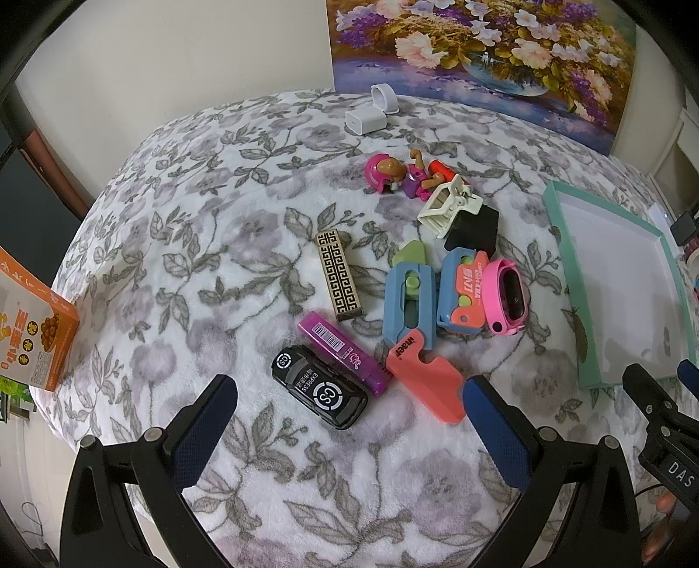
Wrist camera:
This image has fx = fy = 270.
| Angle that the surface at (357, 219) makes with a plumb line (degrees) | 90 |
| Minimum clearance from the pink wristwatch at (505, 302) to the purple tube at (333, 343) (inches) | 3.2 |
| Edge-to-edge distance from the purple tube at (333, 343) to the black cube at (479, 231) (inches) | 4.4 |
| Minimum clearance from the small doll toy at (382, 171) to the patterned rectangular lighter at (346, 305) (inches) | 2.6 |
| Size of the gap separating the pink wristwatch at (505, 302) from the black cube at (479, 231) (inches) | 0.4 |
